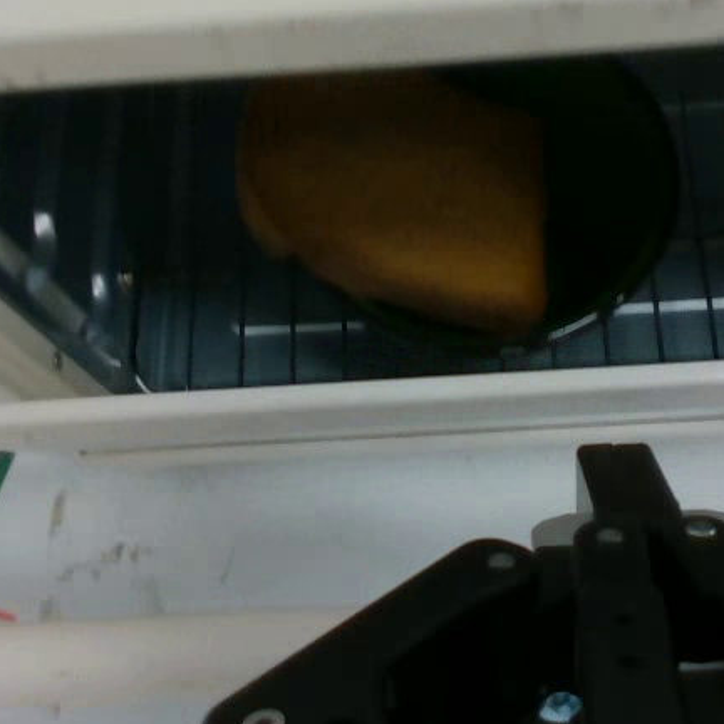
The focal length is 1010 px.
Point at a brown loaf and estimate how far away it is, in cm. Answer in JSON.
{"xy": [394, 180], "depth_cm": 40.9}
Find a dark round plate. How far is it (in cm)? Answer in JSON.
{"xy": [610, 155], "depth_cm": 43.7}
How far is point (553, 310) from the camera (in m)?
0.420
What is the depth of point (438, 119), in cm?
42.6
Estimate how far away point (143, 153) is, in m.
0.495
